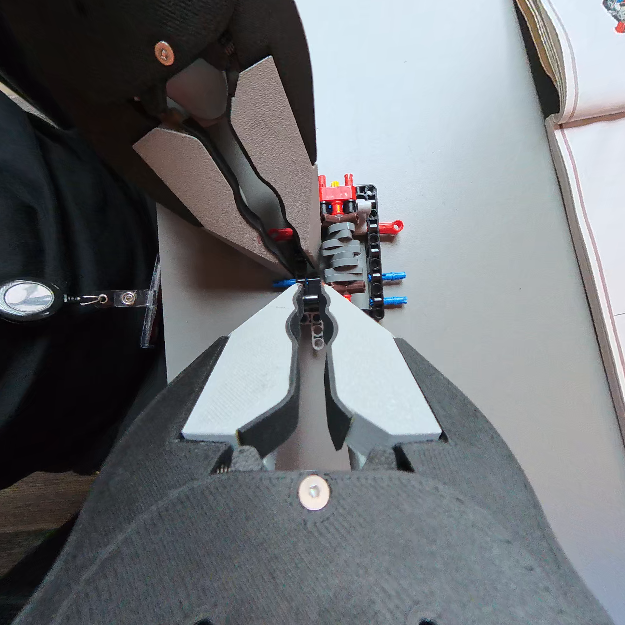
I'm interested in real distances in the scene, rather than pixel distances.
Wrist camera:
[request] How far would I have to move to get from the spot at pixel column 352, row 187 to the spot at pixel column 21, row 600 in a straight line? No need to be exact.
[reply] around 0.37 meters
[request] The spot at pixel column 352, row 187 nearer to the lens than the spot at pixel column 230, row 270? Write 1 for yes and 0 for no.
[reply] 1
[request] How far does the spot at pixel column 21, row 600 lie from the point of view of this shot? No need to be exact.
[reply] around 0.19 meters
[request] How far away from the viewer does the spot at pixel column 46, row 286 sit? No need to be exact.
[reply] around 0.17 meters
